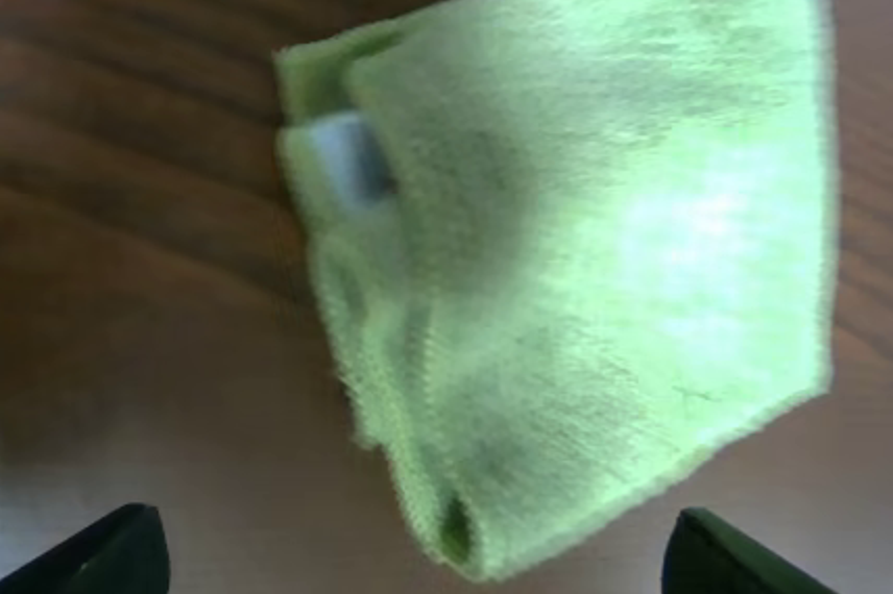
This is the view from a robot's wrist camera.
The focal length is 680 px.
Please estimate how far the green cloth at pixel (x=574, y=294) lies ahead of the gripper tips along its pointing axis. Use cm. Answer: 5.6 cm.
The green cloth at pixel (x=574, y=294) — how much sideways and how much up or down to line up in cm? Answer: Right: 3.5 cm, then up: 1.2 cm.
